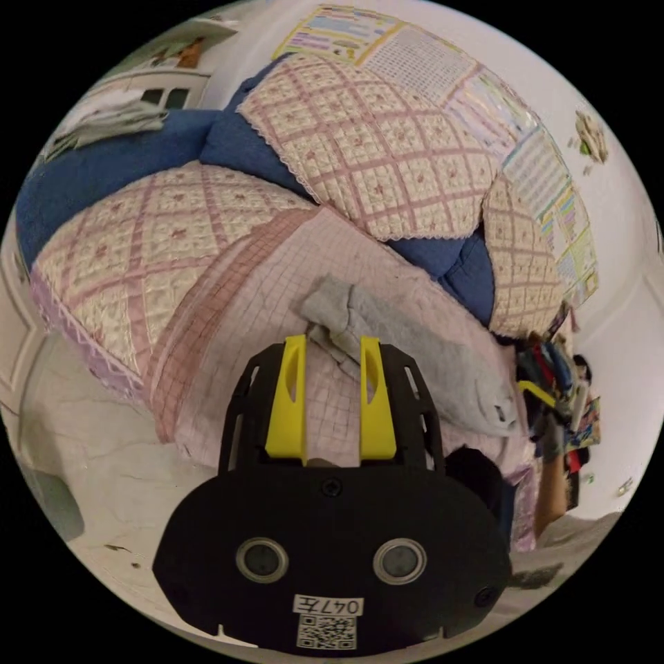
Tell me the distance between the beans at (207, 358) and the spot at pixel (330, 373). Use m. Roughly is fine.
no beans visible

Depth reading at the pink checked sheet at (228, 325)? Use m. Roughly is fine.
~0.32 meters

The spot at pixel (190, 406) or the spot at pixel (344, 431), which one's closer?
the spot at pixel (190, 406)

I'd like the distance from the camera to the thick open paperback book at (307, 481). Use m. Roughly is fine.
thick open paperback book not visible

